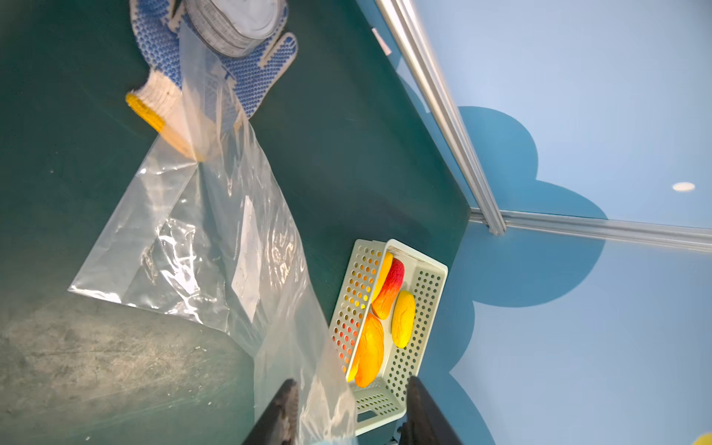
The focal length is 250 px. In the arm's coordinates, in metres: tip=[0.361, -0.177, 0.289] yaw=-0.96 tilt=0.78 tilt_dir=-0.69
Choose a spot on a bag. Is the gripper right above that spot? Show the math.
Bag: pixel (196, 254)
Where the gripper would land: (187, 238)
Offset right in the picture ≈ 0.006 m
Offset up in the picture ≈ -0.019 m
Picture right, in the arm's axes = (cos(yaw), sin(yaw)) = (cos(-0.96), sin(-0.96)) = (0.574, -0.819)
Picture up, in the arm's axes = (-sin(yaw), cos(yaw)) = (0.819, 0.574)
Move = offset right × picture right + offset up × picture up = 0.006 × (0.574, -0.819) + (-0.019) × (0.819, 0.574) = (-0.012, -0.016) m
Goal = tip + move = (0.361, -0.177) + (-0.012, -0.016) = (0.349, -0.193) m
Length of the move = √((-0.012)² + (-0.016)²) = 0.02000 m
Lined up (within 0.02 m)? 0.02000 ≥ 0.02, so no
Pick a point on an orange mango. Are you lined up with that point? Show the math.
Orange mango: pixel (382, 305)
Where the gripper would land: (187, 238)
Offset right in the picture ≈ 0.290 m
Offset up in the picture ≈ -0.174 m
Picture right, in the arm's axes = (cos(yaw), sin(yaw)) = (cos(-0.96), sin(-0.96)) = (0.574, -0.819)
Picture up, in the arm's axes = (-sin(yaw), cos(yaw)) = (0.819, 0.574)
Move = offset right × picture right + offset up × picture up = 0.290 × (0.574, -0.819) + (-0.174) × (0.819, 0.574) = (0.024, -0.337) m
Goal = tip + move = (0.361, -0.177) + (0.024, -0.337) = (0.385, -0.514) m
Length of the move = √(0.024² + (-0.337)²) = 0.338 m
Lined up (within 0.02 m)? 0.338 ≥ 0.02, so no
